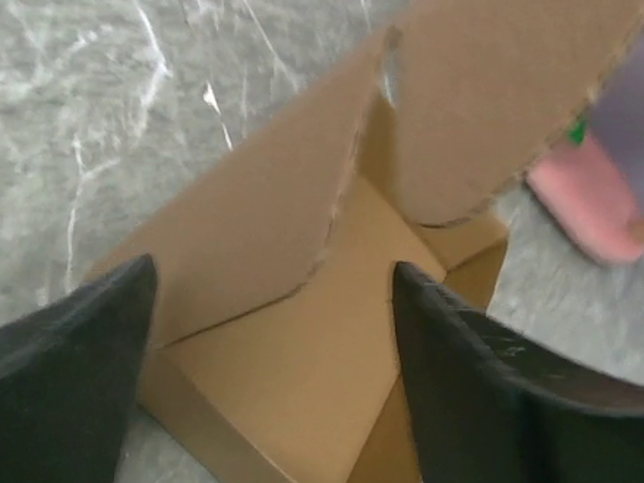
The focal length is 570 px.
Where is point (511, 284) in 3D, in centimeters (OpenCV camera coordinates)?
(17.2, 3.9, 53.4)

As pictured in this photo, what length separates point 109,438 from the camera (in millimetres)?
116

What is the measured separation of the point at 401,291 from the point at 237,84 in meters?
0.335

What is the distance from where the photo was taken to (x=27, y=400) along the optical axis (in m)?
0.080

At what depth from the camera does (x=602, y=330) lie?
59.6cm

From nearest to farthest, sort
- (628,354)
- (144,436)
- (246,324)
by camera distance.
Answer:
(144,436) < (246,324) < (628,354)

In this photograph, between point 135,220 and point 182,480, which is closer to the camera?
point 182,480

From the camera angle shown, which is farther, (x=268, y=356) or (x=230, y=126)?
(x=230, y=126)

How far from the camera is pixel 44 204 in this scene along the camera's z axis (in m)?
0.305

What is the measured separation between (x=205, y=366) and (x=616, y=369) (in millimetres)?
441

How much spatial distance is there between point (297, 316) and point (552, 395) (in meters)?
0.310

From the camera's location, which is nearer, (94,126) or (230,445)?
(230,445)

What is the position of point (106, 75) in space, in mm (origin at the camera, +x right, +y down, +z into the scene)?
(-142, -109, 363)

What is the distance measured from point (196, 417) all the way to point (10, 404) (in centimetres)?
20.3

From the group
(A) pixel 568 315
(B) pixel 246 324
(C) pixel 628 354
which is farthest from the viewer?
(C) pixel 628 354

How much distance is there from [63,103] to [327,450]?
262 millimetres

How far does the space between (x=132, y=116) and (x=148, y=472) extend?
0.213 m

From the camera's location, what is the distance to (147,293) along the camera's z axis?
14.0 cm

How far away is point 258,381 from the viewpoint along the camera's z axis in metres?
0.339

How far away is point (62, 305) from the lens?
0.349 ft

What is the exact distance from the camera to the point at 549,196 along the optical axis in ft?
1.985

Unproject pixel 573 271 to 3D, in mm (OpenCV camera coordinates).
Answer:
(261, 30, 611)

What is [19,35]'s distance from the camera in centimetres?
33.6
